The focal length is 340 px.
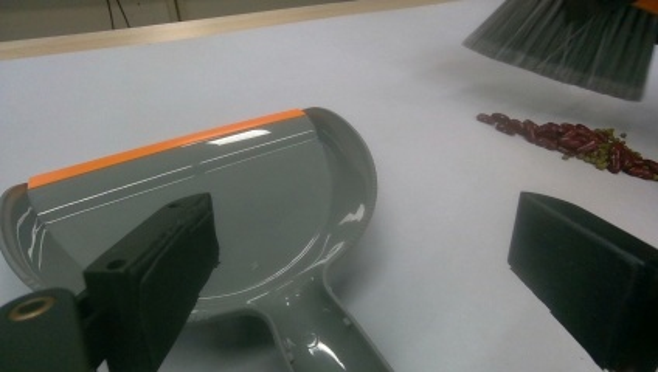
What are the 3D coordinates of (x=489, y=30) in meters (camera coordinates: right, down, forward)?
(0.134, -0.130, 0.279)

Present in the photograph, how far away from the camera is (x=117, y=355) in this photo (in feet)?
0.198

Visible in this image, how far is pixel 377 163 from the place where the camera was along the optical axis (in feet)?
0.769

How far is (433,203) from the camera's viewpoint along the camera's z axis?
21.2 centimetres

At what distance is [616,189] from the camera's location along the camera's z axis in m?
0.237

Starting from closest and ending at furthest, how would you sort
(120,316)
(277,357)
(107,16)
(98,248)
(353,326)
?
(120,316) < (353,326) < (277,357) < (98,248) < (107,16)

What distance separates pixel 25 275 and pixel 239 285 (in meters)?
0.087

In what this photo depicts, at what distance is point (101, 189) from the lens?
18.9cm

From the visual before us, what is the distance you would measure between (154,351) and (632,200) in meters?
0.295

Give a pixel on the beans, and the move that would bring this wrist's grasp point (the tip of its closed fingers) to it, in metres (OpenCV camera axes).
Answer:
(567, 140), offset (0.178, -0.044, 0.149)

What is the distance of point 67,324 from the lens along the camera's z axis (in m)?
0.052

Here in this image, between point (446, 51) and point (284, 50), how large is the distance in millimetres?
182

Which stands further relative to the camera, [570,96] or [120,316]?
[570,96]

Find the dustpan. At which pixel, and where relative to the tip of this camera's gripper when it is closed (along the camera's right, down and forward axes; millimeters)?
[256,192], offset (-53, -3, 88)

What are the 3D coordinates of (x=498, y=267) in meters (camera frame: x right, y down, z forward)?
(0.092, 0.044, 0.183)

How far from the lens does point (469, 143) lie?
0.260m

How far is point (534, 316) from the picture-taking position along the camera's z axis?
16.4 centimetres

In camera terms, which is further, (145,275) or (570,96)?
(570,96)

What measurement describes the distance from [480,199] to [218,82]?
227mm

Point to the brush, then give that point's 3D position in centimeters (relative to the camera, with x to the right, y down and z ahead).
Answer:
(567, 47), at (18.5, -10.8, 25.9)
